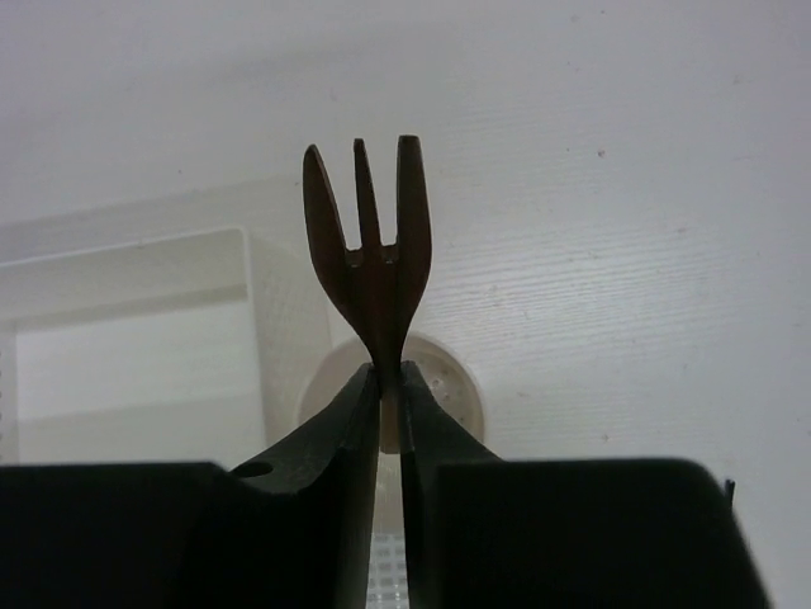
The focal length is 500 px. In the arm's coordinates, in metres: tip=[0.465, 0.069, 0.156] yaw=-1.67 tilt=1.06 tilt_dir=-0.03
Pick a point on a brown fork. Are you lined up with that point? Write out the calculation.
Brown fork: pixel (375, 282)
Where the gripper would land if lowered straight down: (390, 373)
Gap right in the picture ≈ 0.001 m
Gap up in the picture ≈ 0.022 m
Picture right, in the arm's axes = (cos(yaw), sin(yaw)) = (cos(-1.67), sin(-1.67)) = (-0.099, -0.995)
Picture up, in the arm's axes = (-sin(yaw), cos(yaw)) = (0.995, -0.099)
Move = gap right * picture right + gap up * picture up = 0.001 * (-0.099, -0.995) + 0.022 * (0.995, -0.099) = (0.022, -0.003) m
Target = tip + move = (0.465, 0.069) + (0.022, -0.003) = (0.487, 0.066) m
Length of the move = sqrt(0.022^2 + (-0.003)^2) = 0.022 m
Lined up (within 0.02 m)? 0.022 >= 0.02, so no
